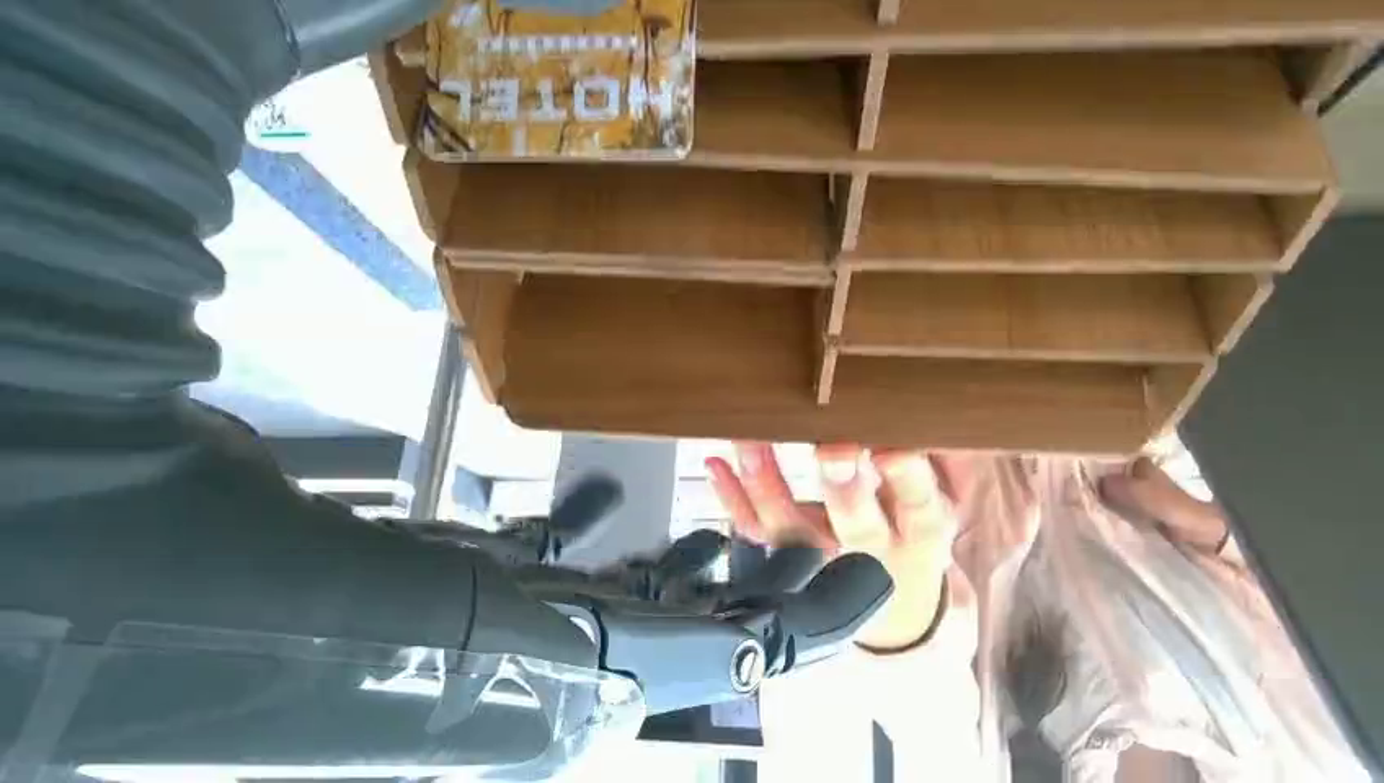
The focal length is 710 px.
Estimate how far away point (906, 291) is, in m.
0.195
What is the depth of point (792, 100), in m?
0.159
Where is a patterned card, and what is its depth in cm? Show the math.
Position in the image: (560, 74)
Edge pixels: (430, 80), (692, 80)
Size in the image = 692 - 430 = 262 px
Real size ≈ 5.3 cm
Depth = focal length × real size / size in the image = 710 × 5.3 / 262 = 14.4 cm
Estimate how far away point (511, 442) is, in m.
3.086
